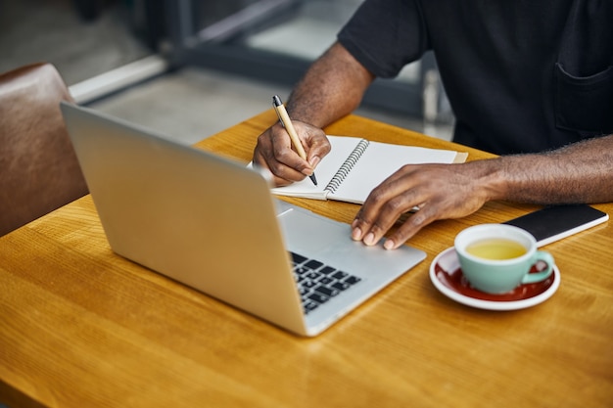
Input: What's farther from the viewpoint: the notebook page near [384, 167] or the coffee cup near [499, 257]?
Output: The notebook page
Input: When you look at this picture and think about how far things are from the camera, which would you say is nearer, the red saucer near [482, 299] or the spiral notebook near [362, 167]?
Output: The red saucer
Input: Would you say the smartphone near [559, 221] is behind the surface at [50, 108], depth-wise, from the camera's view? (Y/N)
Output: N
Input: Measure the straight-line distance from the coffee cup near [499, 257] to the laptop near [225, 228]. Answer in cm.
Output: 30.5 cm
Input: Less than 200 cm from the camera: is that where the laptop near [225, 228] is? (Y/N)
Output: Y
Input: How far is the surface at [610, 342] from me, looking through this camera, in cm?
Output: 137.5 cm
